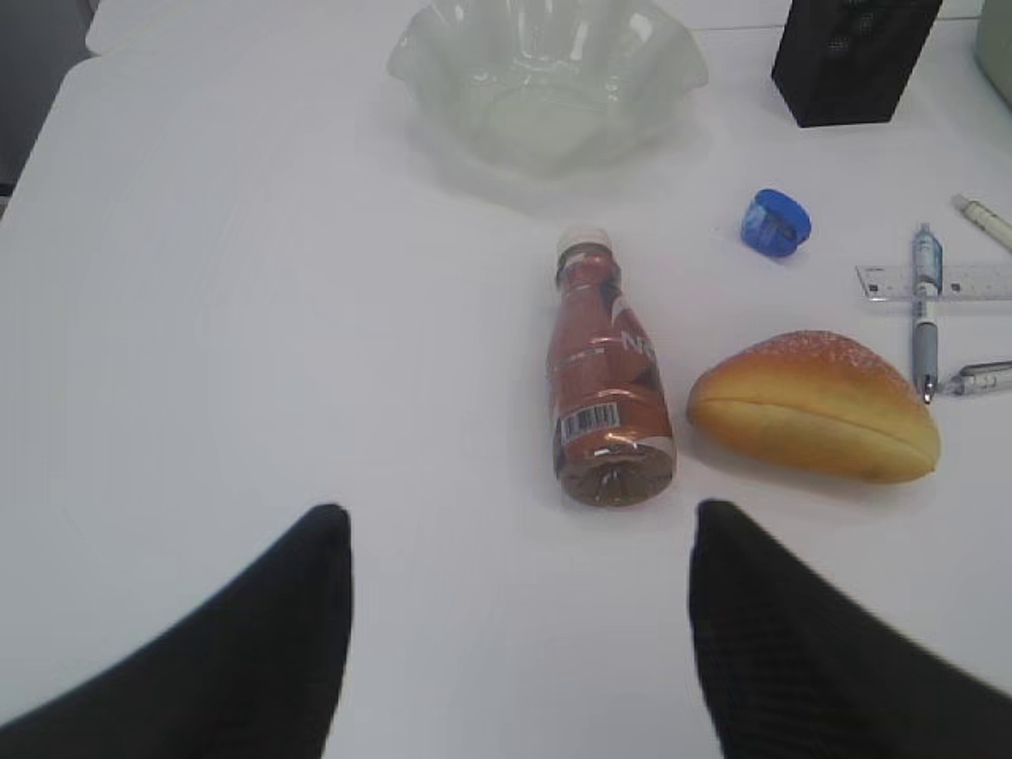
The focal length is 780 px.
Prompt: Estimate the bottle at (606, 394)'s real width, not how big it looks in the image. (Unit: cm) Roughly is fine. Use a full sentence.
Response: The bottle at (606, 394) is approximately 5 cm in width.

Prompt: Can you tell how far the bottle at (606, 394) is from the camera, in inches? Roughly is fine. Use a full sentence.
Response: The bottle at (606, 394) has a depth from the camera of 14 in.

